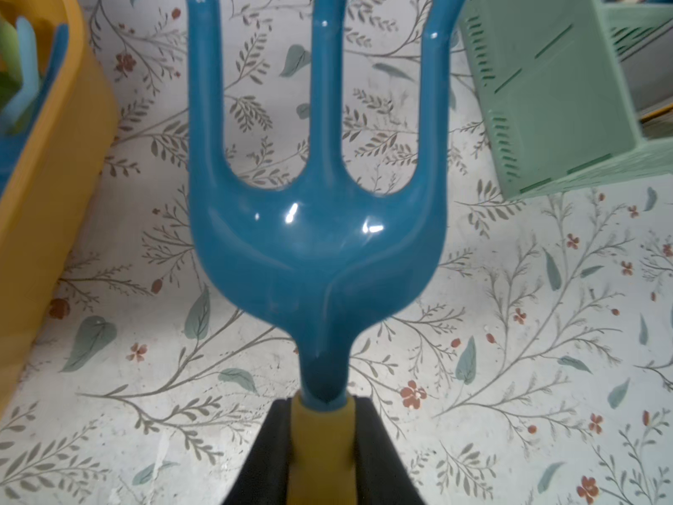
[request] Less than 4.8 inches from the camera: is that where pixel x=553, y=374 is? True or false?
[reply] false
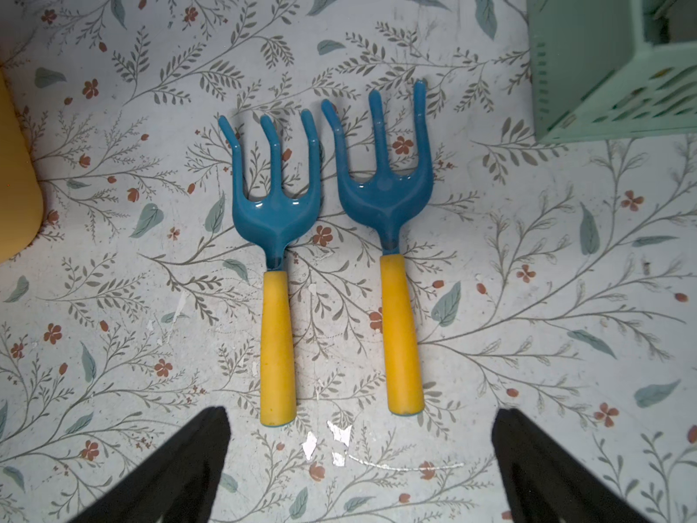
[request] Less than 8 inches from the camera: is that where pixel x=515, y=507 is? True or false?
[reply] true
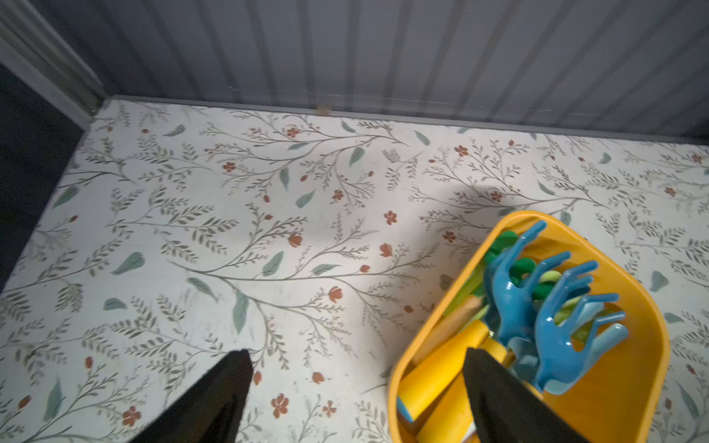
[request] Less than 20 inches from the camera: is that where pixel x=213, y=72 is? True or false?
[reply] true
